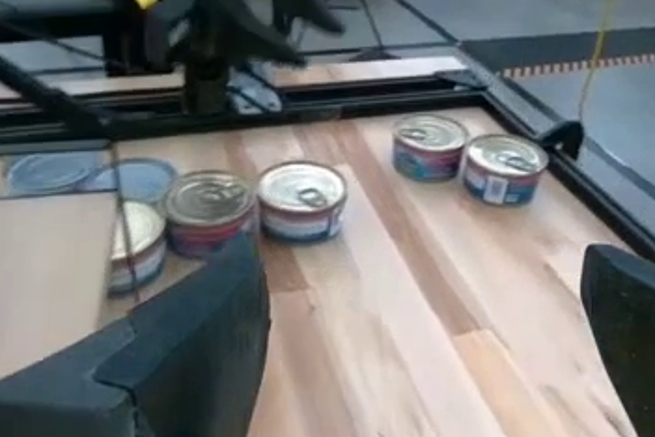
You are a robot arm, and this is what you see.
### Should the camera pan right to bring the silvery lid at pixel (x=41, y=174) to the centre of the shot?
(A) no
(B) yes
(A) no

### With pixel x increasing to the right, is the silvery lid's x-coordinate minus the image centre's x positive or negative?
(A) negative
(B) positive
(A) negative

